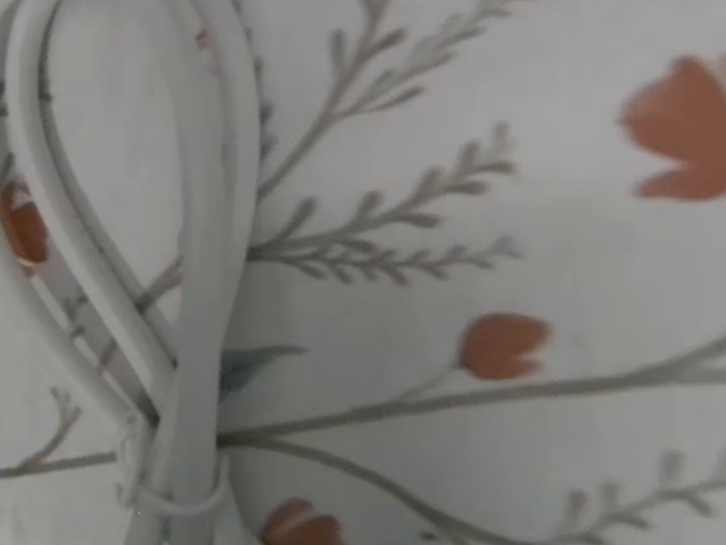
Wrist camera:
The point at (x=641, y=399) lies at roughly 92 millimetres from the camera.
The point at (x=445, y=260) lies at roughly 97 millimetres from the camera.
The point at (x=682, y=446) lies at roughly 91 millimetres from the camera.
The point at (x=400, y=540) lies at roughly 99 millimetres from the camera.
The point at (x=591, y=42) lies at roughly 92 millimetres from the camera.
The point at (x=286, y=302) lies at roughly 102 millimetres from the camera.
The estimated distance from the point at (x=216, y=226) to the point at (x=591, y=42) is 54 millimetres.
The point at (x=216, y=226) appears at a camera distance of 99 millimetres.
